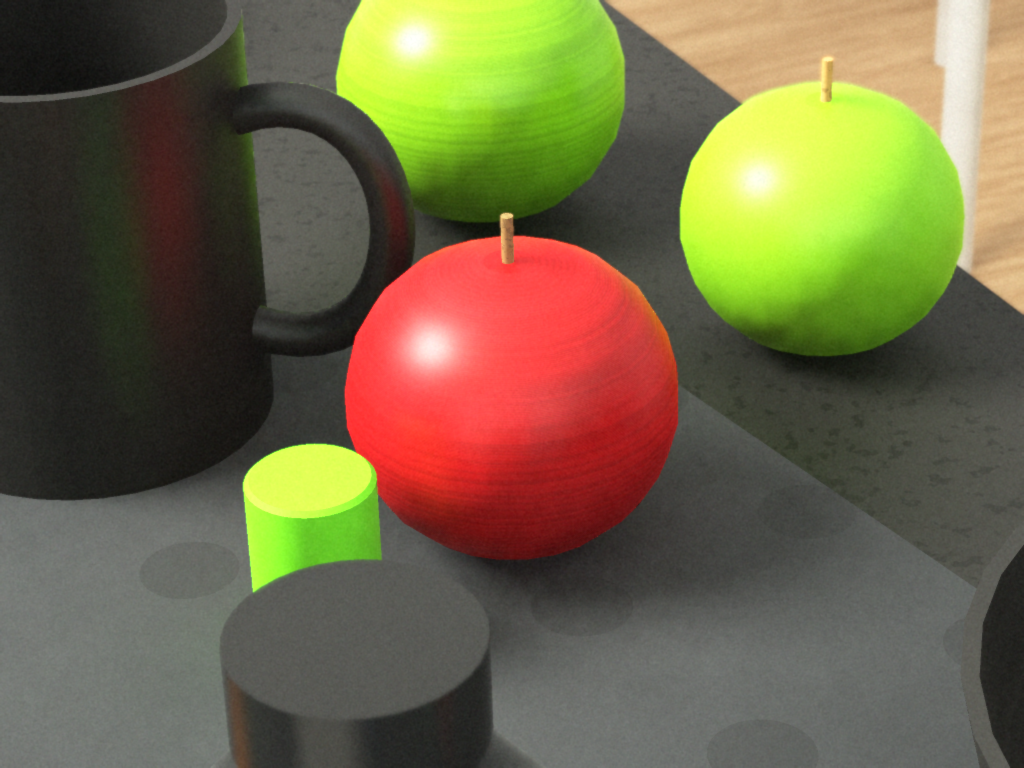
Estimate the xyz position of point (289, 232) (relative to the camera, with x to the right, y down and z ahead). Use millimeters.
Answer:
(-57, -39, 686)

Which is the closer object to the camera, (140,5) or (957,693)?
(957,693)

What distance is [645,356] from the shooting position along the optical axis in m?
0.530

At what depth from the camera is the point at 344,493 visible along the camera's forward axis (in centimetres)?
50.9

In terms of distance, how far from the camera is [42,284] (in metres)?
0.552

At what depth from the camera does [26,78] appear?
610 mm

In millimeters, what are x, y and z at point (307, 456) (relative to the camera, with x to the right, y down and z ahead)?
(-40, 14, 520)

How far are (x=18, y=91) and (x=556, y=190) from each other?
0.138 meters

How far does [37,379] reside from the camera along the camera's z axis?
56.4 cm

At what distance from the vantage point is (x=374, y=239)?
574 millimetres

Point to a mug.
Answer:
[153, 242]

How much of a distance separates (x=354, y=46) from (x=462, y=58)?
34 mm

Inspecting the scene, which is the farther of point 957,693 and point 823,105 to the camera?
point 823,105

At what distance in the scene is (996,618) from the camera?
17.46 inches

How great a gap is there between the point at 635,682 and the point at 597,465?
0.141ft

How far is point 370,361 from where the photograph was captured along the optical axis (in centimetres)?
53.3

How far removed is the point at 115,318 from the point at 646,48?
0.877ft

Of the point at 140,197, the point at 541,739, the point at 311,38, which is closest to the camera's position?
the point at 541,739
